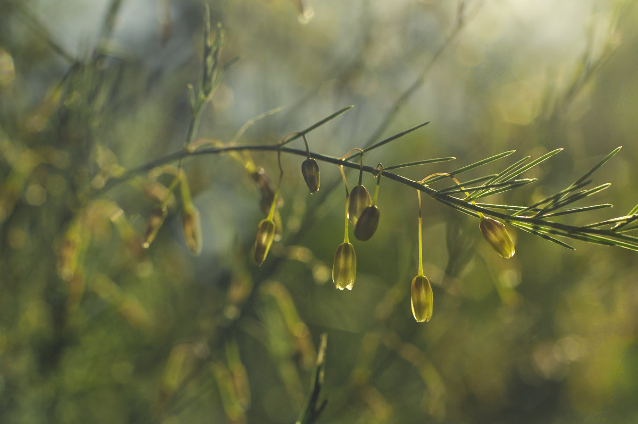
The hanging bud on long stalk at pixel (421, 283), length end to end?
1.6 cm
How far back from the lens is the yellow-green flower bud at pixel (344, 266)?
6.8 cm
